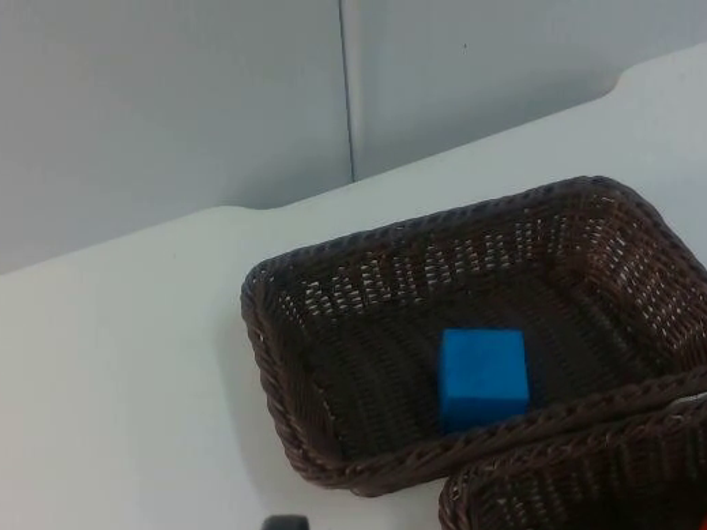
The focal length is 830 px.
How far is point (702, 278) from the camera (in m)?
0.54
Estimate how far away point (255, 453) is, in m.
0.56
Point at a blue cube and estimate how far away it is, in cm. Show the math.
Pixel: (484, 378)
Edges: (439, 381), (526, 377)
Span in pixels = √((526 - 439)² + (381 - 377)²) = 87 px
True span ≈ 5.2 cm
Distance = focal length · true span / span in pixels = 830 · 5.2 / 87 = 49.6 cm
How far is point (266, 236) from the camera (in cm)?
70.0
